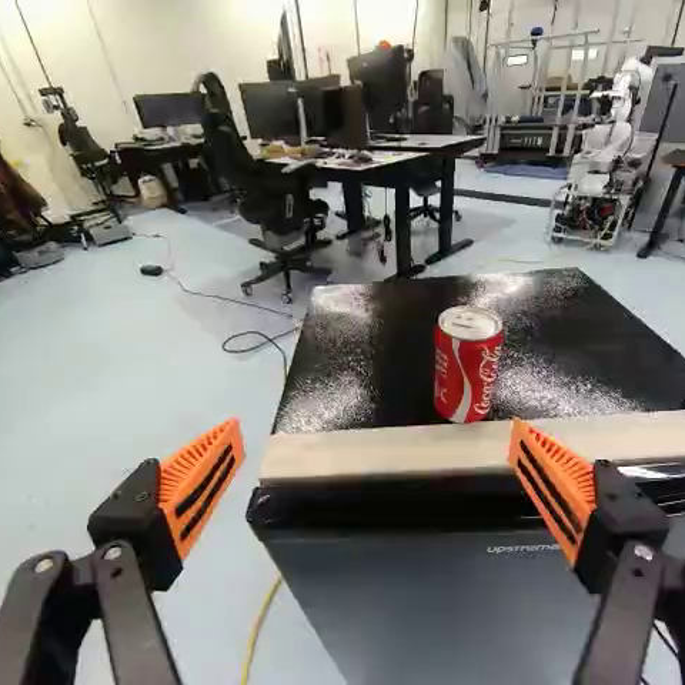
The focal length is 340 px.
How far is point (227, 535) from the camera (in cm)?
106.4
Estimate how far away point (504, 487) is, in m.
0.29
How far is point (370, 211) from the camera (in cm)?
383.2
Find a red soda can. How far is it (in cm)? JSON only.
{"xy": [468, 367], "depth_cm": 29.6}
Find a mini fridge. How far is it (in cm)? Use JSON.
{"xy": [433, 598], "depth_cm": 37.1}
